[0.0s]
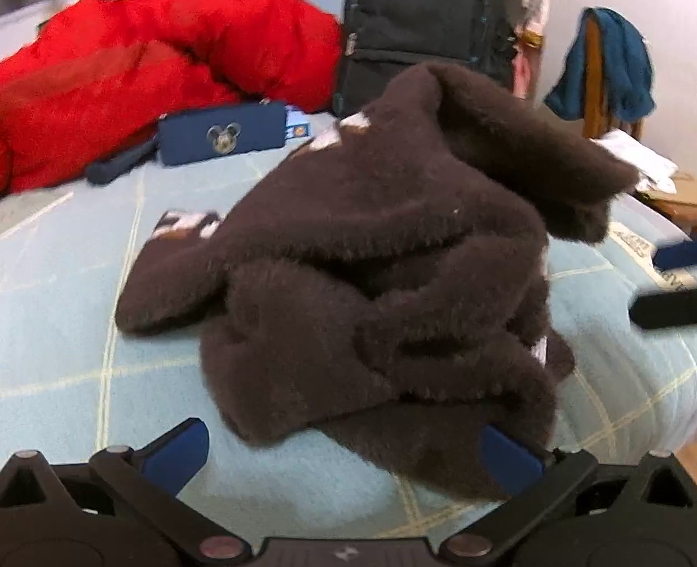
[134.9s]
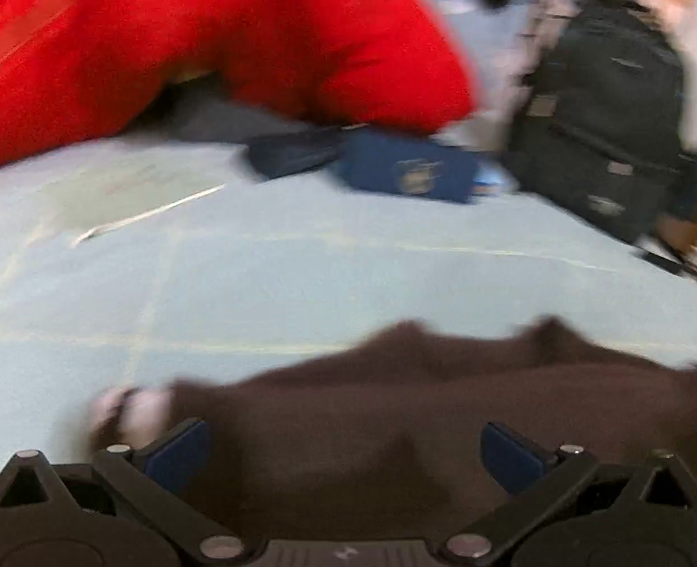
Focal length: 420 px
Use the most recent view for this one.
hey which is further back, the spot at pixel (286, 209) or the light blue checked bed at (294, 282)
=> the spot at pixel (286, 209)
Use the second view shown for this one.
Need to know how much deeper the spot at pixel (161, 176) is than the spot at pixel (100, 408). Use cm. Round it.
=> By about 29 cm.
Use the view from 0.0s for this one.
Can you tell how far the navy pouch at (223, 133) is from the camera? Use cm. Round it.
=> That's 58 cm.
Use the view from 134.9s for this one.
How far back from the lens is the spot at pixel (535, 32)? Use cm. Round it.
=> Roughly 161 cm from the viewpoint.
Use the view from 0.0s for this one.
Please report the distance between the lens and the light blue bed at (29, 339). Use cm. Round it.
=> That's 26 cm.
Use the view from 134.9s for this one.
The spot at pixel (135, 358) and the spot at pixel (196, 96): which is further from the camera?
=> The spot at pixel (196, 96), I'd say.
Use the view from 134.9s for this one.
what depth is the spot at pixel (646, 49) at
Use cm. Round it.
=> 50 cm, roughly.
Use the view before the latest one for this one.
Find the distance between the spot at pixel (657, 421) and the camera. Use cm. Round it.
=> Roughly 24 cm.
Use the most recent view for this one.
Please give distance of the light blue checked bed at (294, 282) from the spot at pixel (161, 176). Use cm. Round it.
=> approx 27 cm
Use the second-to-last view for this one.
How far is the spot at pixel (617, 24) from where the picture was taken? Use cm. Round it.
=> 89 cm.
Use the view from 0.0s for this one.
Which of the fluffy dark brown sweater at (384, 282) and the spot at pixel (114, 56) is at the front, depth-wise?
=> Closer: the fluffy dark brown sweater at (384, 282)
